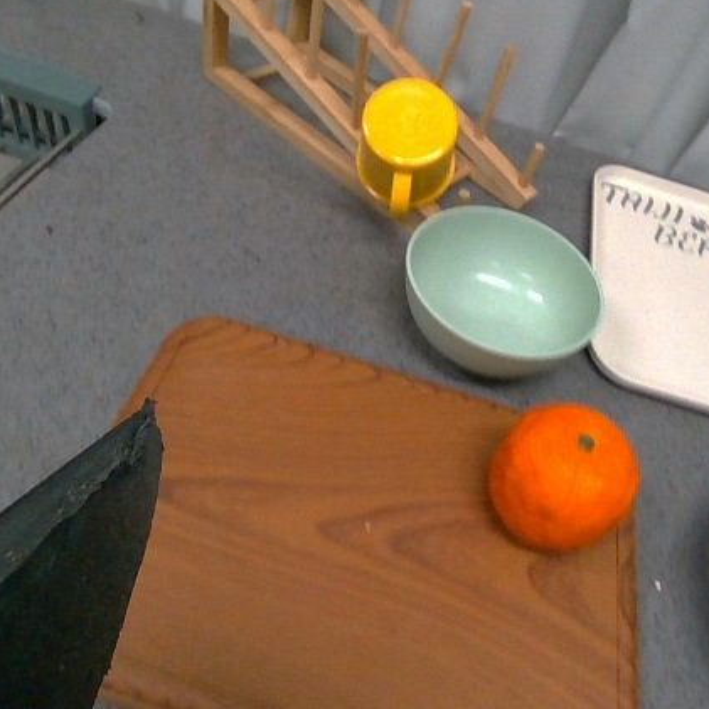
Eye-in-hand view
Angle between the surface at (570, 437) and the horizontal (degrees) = 14 deg
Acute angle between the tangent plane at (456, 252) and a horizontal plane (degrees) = 56 deg
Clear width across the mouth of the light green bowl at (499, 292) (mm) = 132 millimeters
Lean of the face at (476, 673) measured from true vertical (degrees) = 89 deg
